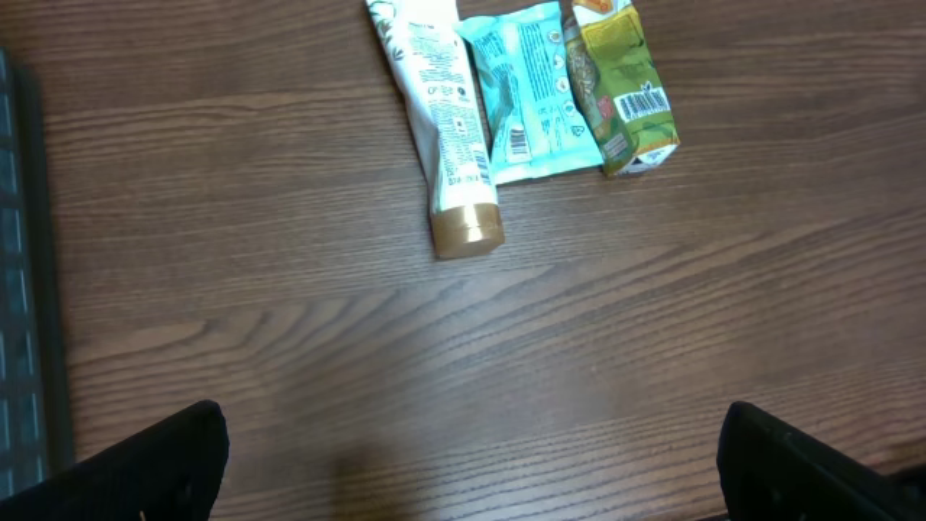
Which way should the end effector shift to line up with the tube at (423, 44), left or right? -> Left.
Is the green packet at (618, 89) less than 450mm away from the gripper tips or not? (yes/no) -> Yes.
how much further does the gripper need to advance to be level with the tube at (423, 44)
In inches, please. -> Around 12in.
